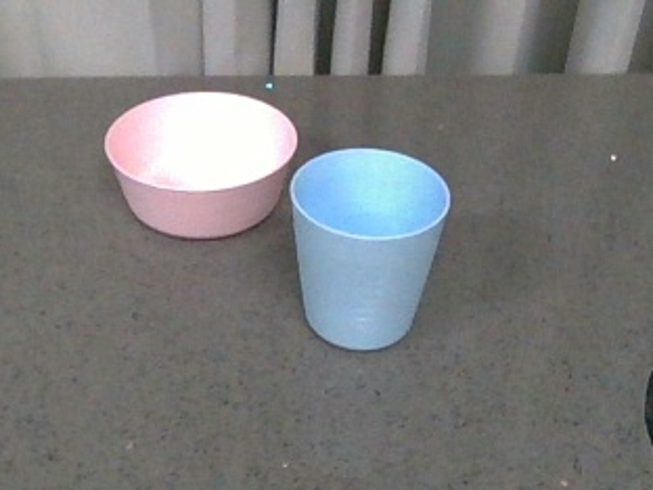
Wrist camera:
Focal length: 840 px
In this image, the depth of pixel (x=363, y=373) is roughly 42 centimeters.
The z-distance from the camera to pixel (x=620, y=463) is 39 centimeters.
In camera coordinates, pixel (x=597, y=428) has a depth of 40 centimeters.
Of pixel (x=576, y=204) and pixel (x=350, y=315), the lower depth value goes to pixel (x=350, y=315).
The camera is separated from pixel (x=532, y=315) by 46 centimeters.
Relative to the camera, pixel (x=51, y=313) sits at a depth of 44 centimeters.
